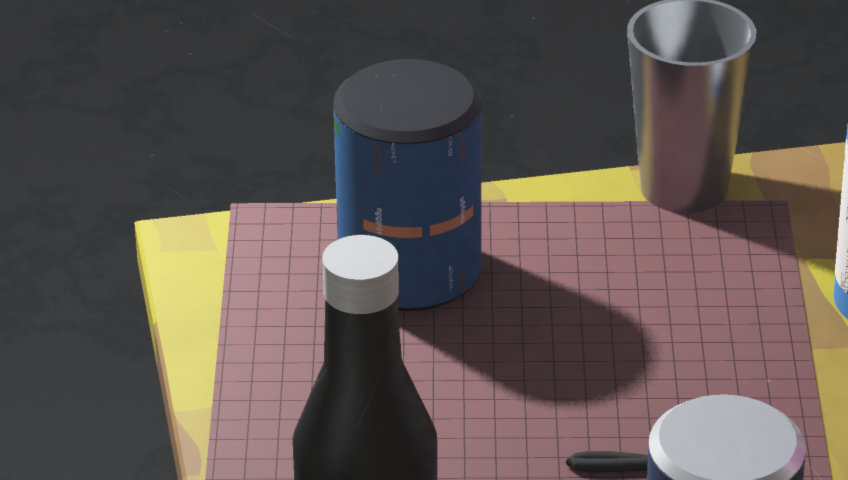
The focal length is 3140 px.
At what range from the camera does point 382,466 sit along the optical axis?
1.273m

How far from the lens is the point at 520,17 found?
10.542ft

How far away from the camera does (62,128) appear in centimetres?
305.4

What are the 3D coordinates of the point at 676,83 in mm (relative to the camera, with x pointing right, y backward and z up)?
(130, -1611, 80)

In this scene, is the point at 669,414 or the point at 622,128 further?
the point at 622,128

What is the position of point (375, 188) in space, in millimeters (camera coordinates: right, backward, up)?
(-24, -1555, 26)

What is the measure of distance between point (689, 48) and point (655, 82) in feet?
0.190

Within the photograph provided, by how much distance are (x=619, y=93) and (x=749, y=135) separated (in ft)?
0.471

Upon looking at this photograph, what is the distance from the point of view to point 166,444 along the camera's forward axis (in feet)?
8.723

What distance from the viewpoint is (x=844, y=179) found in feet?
5.117

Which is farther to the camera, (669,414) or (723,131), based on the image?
(723,131)

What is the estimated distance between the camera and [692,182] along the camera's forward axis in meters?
1.654

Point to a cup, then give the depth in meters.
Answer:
(688, 98), 1.616 meters

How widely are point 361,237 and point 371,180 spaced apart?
0.983 ft

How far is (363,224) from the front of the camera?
1572mm

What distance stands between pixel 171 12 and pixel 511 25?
35.0 centimetres

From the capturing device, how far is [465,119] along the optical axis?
1547 millimetres

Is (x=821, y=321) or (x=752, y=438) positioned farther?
(x=821, y=321)
